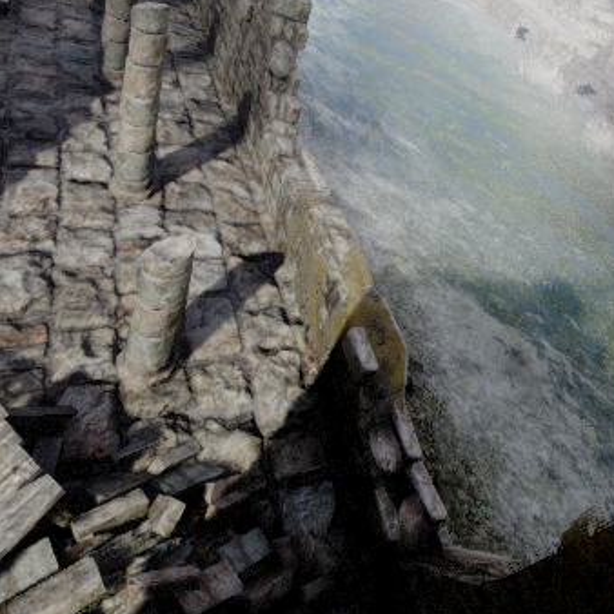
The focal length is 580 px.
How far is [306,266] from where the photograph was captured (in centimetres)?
910

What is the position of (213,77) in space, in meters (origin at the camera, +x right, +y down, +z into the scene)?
(-2.22, -5.53, 13.49)

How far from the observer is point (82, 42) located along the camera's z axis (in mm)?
12710

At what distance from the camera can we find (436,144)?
2294 cm

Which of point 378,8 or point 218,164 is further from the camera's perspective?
point 378,8

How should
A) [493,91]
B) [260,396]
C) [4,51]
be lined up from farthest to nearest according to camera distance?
1. [493,91]
2. [4,51]
3. [260,396]

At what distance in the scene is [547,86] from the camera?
1259 inches

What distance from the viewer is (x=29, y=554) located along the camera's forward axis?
19.1 feet

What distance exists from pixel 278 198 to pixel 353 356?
12.9ft

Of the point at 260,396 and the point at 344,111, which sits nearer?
the point at 260,396

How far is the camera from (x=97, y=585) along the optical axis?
557 centimetres

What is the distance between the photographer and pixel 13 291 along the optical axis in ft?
26.7

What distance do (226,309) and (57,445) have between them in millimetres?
3052

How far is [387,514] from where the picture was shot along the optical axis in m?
6.97

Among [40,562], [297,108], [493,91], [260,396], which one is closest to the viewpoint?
[40,562]

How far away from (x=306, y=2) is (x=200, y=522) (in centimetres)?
869

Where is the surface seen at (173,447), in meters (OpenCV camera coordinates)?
(-1.56, 1.63, 7.38)

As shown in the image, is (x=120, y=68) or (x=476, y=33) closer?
(x=120, y=68)

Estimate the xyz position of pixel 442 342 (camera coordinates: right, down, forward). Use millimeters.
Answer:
(3344, 809, 14249)

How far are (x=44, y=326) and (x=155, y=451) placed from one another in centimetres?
228

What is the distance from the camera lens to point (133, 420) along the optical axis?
293 inches

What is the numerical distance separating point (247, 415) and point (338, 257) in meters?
2.55

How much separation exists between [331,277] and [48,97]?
274 inches
